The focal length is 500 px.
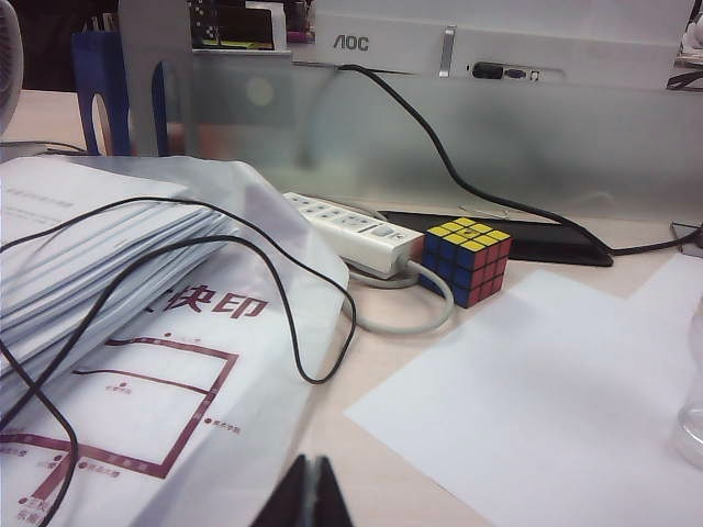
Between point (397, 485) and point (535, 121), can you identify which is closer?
point (397, 485)

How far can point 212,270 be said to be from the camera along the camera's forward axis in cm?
42.6

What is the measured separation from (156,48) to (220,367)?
14.82 inches

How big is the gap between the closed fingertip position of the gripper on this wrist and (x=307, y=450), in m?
0.22

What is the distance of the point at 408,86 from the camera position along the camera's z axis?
0.61 metres

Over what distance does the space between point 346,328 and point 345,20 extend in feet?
1.91

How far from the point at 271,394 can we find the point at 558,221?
0.44m

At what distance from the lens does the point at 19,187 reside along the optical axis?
423mm

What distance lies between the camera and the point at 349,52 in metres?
0.81

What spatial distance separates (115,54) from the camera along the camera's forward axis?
509mm

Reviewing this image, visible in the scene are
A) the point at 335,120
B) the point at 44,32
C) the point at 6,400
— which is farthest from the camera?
the point at 44,32

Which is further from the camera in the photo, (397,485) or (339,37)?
(339,37)

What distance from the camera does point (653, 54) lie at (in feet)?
2.25

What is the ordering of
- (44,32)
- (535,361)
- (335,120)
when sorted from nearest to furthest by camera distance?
(535,361), (335,120), (44,32)

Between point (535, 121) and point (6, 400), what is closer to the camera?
point (6, 400)

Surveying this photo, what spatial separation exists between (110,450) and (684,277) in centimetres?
54.4

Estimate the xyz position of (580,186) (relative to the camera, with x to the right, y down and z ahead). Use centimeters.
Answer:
(28.6, -10.2, 65.2)

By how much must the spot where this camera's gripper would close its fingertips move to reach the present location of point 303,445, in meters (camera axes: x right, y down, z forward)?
(-0.025, 0.072, 0.208)

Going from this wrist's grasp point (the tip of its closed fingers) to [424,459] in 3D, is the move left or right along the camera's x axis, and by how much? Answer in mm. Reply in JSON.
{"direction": "right", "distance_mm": 47}

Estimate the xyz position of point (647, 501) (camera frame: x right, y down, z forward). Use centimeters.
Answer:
(16.0, 13.2, 27.8)

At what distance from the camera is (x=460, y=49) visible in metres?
0.74

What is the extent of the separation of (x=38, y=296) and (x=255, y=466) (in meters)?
0.17

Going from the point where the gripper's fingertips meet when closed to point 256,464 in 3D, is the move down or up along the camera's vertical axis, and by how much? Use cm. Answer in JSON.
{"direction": "down", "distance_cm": 7.4}

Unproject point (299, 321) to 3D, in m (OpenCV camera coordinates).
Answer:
(-0.046, 0.042, 0.371)

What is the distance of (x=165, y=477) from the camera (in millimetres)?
257

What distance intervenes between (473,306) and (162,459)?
28.8cm

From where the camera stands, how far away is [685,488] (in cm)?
28.7
